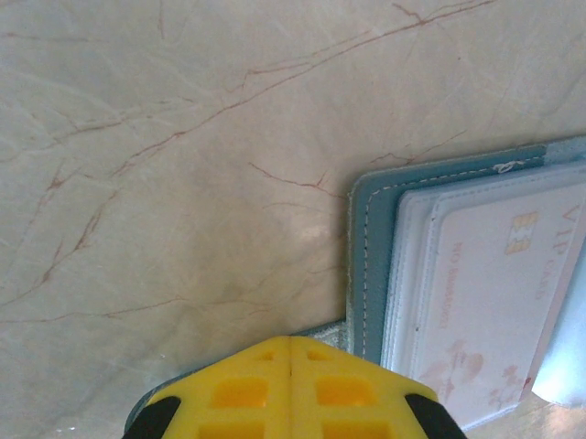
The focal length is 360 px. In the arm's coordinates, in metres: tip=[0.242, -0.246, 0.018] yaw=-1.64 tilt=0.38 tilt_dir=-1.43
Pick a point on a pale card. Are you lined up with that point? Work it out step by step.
Pale card: at (485, 303)
Going straight down, the gripper lands at: (287, 349)
Offset right in the picture: about 0.055 m
Offset up in the picture: about 0.009 m
Picture right, in the arm's axes = (cos(yaw), sin(yaw)) = (cos(-1.64), sin(-1.64)) = (-0.069, -0.998)
Picture up, in the arm's axes = (-sin(yaw), cos(yaw)) = (0.998, -0.069)
Move = offset right * picture right + offset up * picture up = 0.055 * (-0.069, -0.998) + 0.009 * (0.998, -0.069) = (0.005, -0.056) m
New position = tip + move = (0.242, -0.246) + (0.005, -0.056) = (0.247, -0.302) m
Distance to move = sqrt(0.005^2 + (-0.056)^2) = 0.056 m
Lined up (within 0.02 m)? 0.056 >= 0.02, so no
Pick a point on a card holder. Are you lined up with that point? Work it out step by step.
Card holder: at (371, 238)
Going straight down, the gripper lands at: (287, 349)
Offset right in the picture: about 0.018 m
Offset up in the picture: about 0.032 m
Picture right, in the arm's axes = (cos(yaw), sin(yaw)) = (cos(-1.64), sin(-1.64)) = (-0.069, -0.998)
Picture up, in the arm's axes = (-sin(yaw), cos(yaw)) = (0.998, -0.069)
Move = offset right * picture right + offset up * picture up = 0.018 * (-0.069, -0.998) + 0.032 * (0.998, -0.069) = (0.031, -0.020) m
New position = tip + move = (0.242, -0.246) + (0.031, -0.020) = (0.273, -0.266) m
Distance to move = sqrt(0.031^2 + (-0.020)^2) = 0.037 m
Lined up (within 0.02 m)? 0.037 >= 0.02, so no
